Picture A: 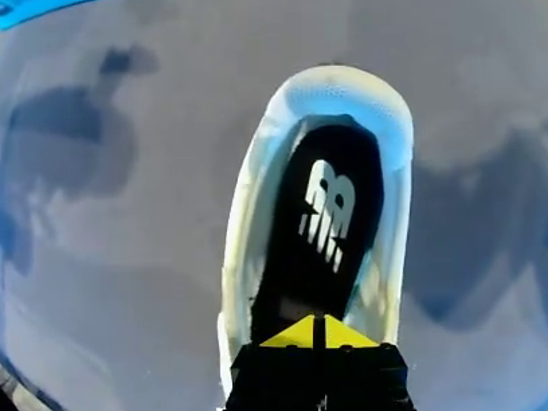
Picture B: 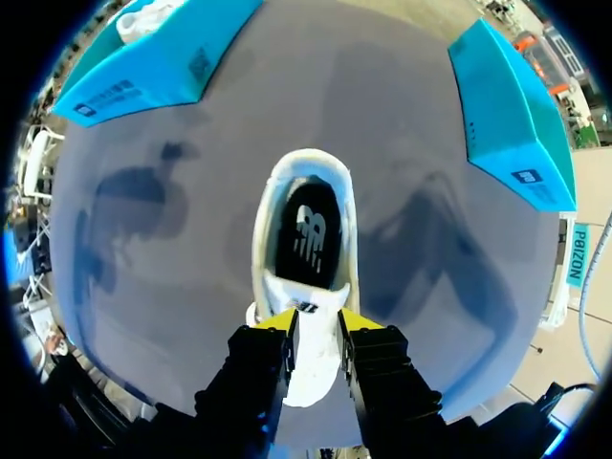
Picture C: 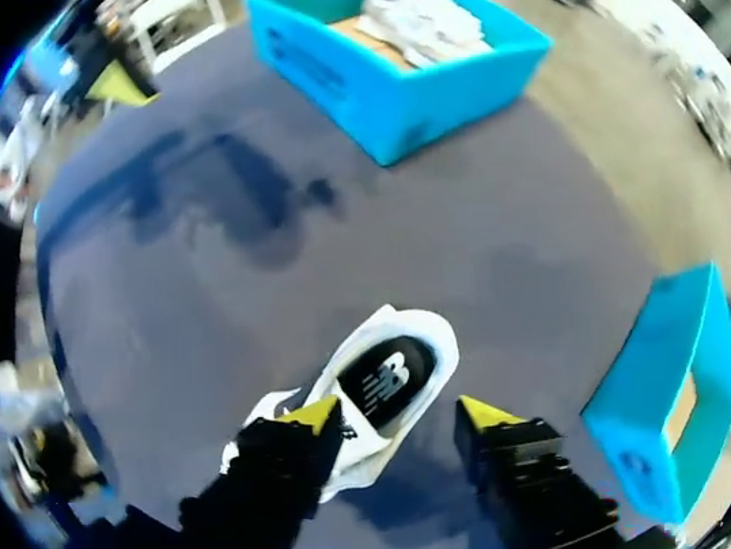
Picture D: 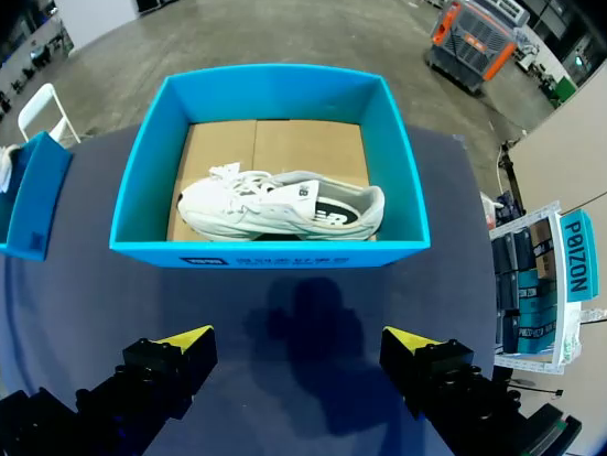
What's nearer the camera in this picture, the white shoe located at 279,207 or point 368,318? The white shoe located at 279,207.
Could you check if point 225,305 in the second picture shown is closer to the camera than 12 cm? No.
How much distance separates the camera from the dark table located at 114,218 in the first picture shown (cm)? 21 cm.
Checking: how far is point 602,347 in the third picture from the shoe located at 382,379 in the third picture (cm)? 32 cm.
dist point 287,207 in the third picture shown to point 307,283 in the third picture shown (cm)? 9 cm.
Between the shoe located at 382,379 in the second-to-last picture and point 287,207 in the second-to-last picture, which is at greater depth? Point 287,207 in the second-to-last picture.
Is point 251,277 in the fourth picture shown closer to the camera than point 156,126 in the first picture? No.
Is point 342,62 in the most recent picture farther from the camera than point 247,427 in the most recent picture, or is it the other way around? Point 342,62 in the most recent picture.
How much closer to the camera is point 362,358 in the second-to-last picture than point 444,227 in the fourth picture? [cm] 16 cm.
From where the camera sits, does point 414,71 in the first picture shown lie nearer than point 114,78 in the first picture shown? Yes.
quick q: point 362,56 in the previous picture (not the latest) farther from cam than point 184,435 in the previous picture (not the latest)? No.
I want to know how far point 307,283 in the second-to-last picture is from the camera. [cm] 30 cm.
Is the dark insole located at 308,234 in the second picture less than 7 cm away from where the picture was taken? No.
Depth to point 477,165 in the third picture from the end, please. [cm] 24 cm.
